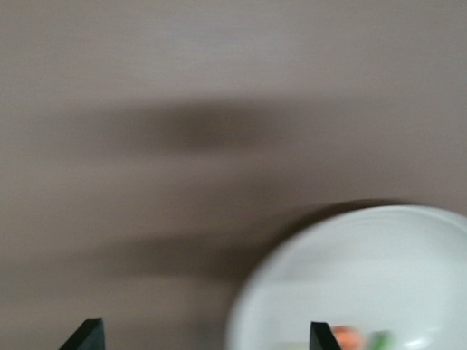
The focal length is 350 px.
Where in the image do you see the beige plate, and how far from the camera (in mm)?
(412, 254), 246 mm
